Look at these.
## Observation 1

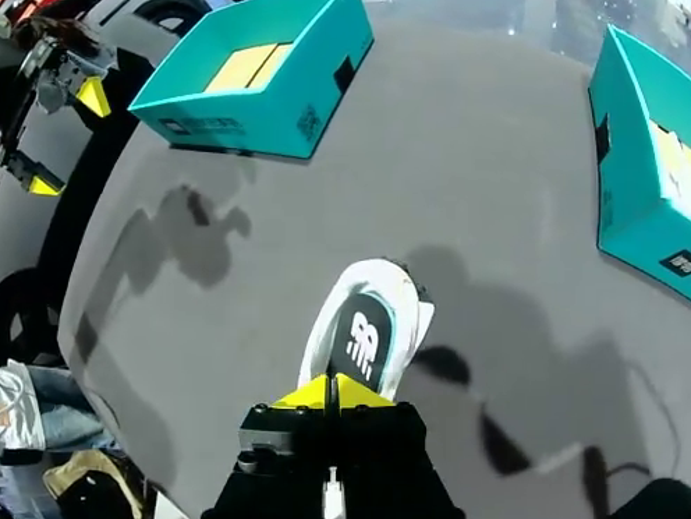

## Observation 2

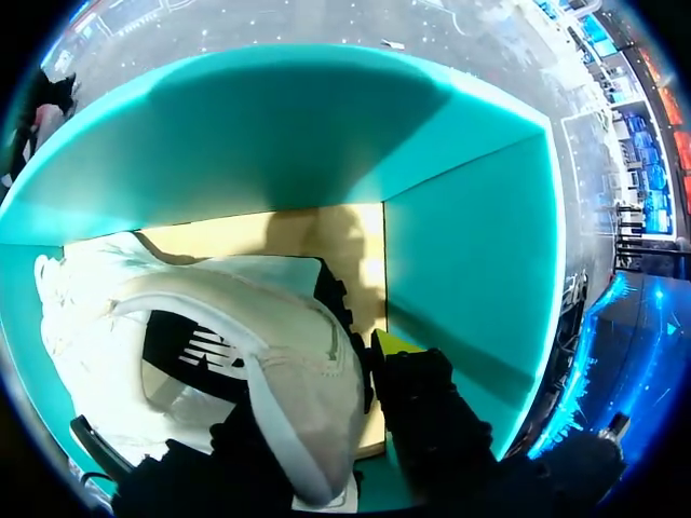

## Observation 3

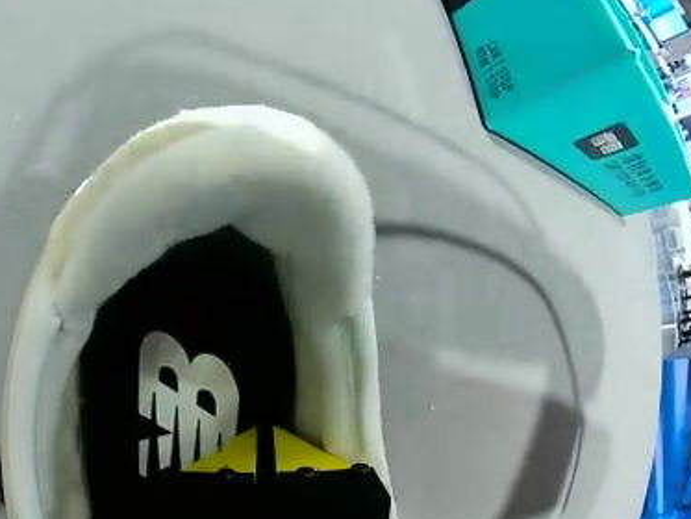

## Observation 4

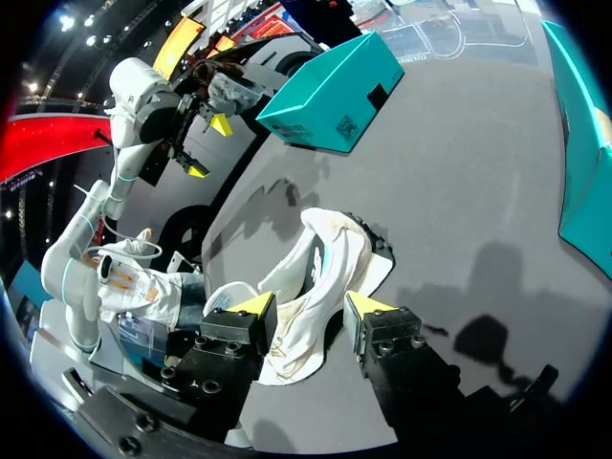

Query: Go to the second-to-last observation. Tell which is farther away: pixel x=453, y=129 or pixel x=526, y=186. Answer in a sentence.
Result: Of pixel x=453, y=129 and pixel x=526, y=186, the camera is farther from pixel x=526, y=186.
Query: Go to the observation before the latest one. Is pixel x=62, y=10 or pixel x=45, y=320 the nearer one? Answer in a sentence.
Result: Between pixel x=62, y=10 and pixel x=45, y=320, the one closer to the camera is pixel x=45, y=320.
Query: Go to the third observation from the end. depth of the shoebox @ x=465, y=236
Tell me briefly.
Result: The shoebox @ x=465, y=236 is at a depth of 87 mm.
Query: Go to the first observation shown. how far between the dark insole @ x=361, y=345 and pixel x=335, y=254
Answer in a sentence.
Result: Pixel x=335, y=254 lies at a distance from the dark insole @ x=361, y=345 of about 134 mm.
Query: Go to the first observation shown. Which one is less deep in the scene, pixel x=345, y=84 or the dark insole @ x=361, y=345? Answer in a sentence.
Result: Of pixel x=345, y=84 and the dark insole @ x=361, y=345, nearest the camera position is the dark insole @ x=361, y=345.
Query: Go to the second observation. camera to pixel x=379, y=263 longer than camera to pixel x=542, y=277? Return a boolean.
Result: True
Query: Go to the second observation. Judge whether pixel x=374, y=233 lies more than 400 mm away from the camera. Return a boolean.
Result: False
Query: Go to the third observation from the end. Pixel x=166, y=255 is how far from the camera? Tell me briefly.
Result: Looking through the camera, pixel x=166, y=255 is about 135 mm away.
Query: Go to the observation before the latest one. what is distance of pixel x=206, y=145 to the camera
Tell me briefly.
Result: The camera is separated from pixel x=206, y=145 by 64 mm.
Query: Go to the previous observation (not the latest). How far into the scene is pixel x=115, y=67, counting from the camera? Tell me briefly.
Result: The z-distance from the camera to pixel x=115, y=67 is 146 mm.
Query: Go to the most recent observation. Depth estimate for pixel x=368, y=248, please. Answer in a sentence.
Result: Seen from the camera, pixel x=368, y=248 lies at a depth of 216 mm.
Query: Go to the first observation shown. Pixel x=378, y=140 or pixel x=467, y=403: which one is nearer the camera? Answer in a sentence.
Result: Of pixel x=378, y=140 and pixel x=467, y=403, the lower depth value goes to pixel x=467, y=403.
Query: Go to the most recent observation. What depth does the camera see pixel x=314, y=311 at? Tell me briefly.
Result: In camera coordinates, pixel x=314, y=311 has a depth of 197 mm.
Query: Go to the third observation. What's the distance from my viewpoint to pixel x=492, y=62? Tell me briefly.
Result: The scene depth at pixel x=492, y=62 is 274 mm.
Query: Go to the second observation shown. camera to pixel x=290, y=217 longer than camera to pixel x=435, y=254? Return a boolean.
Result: True
